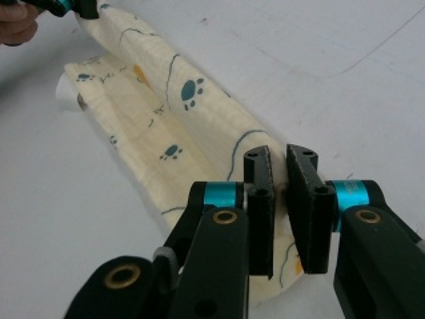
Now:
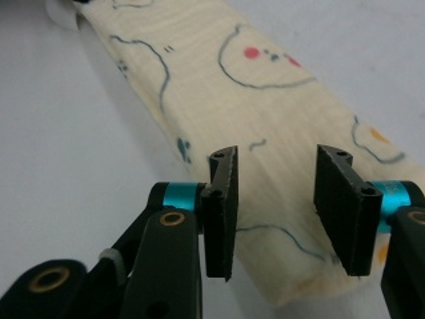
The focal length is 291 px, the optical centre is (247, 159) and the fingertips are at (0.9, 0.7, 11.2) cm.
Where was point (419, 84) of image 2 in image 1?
[333, 132]
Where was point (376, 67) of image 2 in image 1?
[302, 121]
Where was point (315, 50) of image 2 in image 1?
[257, 112]
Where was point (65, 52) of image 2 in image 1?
[71, 131]
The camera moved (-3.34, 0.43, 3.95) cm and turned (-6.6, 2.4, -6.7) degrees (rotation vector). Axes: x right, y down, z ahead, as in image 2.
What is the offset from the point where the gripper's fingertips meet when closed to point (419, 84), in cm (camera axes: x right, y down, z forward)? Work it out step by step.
Match in image 1: (333, 132)
Lens distortion: small
Without the rotation = (333, 132) rotated by (6.6, -2.4, 6.7) degrees = (326, 108)
Parallax in x = 326 - 419 = -93 px
Pixels from centre = 326 - 247 = 79 px
Depth = (focal length * move right - pixels from centre * move ahead) / parallax = (291 * (-3.34) - 79 * 3.95) / (-93) = (-971.94 - 312.05) / (-93) = -1283.99 / (-93) = 13.8 cm
Right of the camera = (x - centre x) * depth / focal length = (419 - 247) * 13.8 / 291 = 8.2 cm
Down from the camera = (y - centre y) * depth / focal length = (84 - 159) * 13.8 / 291 = -3.6 cm
Offset = (right, down, depth) - fingertips = (8.2, -3.6, 13.8) - (0.9, 0.7, 11.2) = (7.3, -4.3, 2.6) cm
Would closing now pinch that exact spot? no
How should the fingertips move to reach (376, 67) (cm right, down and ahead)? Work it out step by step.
Match in image 1: (302, 121)
Lens distortion: small
Without the rotation = (302, 121) rotated by (6.6, -2.4, 6.7) degrees = (297, 93)
Parallax in x = 297 - 376 = -79 px
Pixels from centre = 297 - 247 = 50 px
Depth = (focal length * move right - pixels from centre * move ahead) / parallax = (291 * (-3.34) - 50 * 3.95) / (-79) = (-971.94 - 197.5) / (-79) = -1169.44 / (-79) = 14.8 cm
Right of the camera = (x - centre x) * depth / focal length = (376 - 247) * 14.8 / 291 = 6.6 cm
Down from the camera = (y - centre y) * depth / focal length = (67 - 159) * 14.8 / 291 = -4.7 cm
Offset = (right, down, depth) - fingertips = (6.6, -4.7, 14.8) - (0.9, 0.7, 11.2) = (5.7, -5.4, 3.6) cm
Would closing now pinch that exact spot? no
